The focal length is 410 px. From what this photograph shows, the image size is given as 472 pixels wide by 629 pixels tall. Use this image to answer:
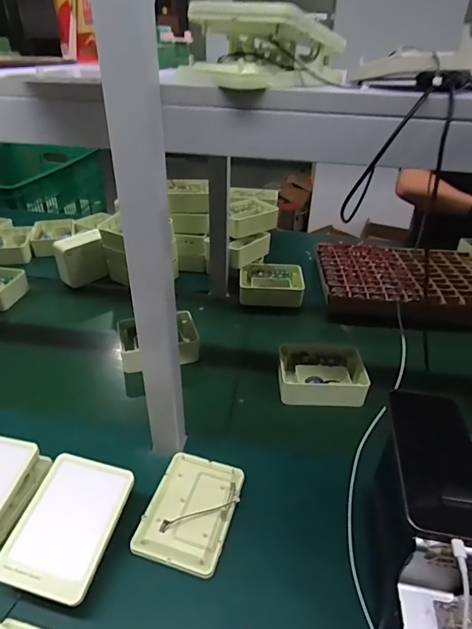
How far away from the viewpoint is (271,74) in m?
0.35

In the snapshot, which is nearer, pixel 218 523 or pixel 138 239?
pixel 138 239

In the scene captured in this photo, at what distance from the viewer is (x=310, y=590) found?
1.466ft

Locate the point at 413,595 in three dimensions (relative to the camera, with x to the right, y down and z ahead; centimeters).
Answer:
(15.8, 25.0, 36.5)

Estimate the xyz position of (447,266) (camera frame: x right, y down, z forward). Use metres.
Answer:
(0.512, -0.117, 0.994)

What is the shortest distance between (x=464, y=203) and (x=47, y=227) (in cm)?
113.1

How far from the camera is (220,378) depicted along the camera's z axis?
726mm

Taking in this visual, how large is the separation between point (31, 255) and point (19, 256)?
3.0 centimetres

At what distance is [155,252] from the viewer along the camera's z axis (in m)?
0.41

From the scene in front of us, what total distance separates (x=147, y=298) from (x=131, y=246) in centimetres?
5.7

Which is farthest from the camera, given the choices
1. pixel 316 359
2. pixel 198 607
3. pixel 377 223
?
pixel 377 223

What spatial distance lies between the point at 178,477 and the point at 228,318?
0.42 metres

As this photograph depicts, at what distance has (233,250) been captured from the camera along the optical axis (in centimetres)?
90.4

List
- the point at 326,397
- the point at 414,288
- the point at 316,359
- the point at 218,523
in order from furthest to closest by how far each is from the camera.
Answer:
1. the point at 414,288
2. the point at 316,359
3. the point at 326,397
4. the point at 218,523

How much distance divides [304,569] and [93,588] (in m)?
0.23

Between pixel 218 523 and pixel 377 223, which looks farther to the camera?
pixel 377 223

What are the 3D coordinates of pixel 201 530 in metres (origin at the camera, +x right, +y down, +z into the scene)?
(-0.040, 0.249, 0.472)

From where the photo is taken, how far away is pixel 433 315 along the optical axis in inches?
34.36

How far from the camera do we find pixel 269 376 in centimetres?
72.5

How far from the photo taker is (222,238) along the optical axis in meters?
0.86

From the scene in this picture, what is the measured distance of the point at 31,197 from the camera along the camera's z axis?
1430 mm

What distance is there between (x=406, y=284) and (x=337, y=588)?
0.65 m

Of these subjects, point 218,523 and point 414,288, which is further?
point 414,288
